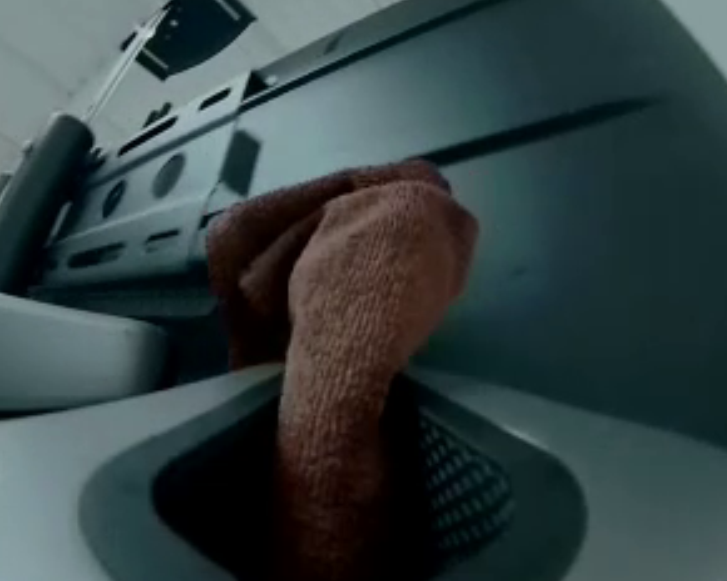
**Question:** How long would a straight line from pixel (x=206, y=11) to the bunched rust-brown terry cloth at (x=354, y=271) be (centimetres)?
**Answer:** My estimate is 58.0 centimetres.

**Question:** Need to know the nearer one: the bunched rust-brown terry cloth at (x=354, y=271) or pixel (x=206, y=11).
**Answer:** The bunched rust-brown terry cloth at (x=354, y=271), it seems.

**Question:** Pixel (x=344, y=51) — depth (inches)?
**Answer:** 11.3 inches.

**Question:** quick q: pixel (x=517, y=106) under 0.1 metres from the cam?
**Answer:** No

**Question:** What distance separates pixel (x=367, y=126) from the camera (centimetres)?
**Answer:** Roughly 24.3 centimetres.

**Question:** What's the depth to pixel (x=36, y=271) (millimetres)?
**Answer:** Roughly 243 millimetres.

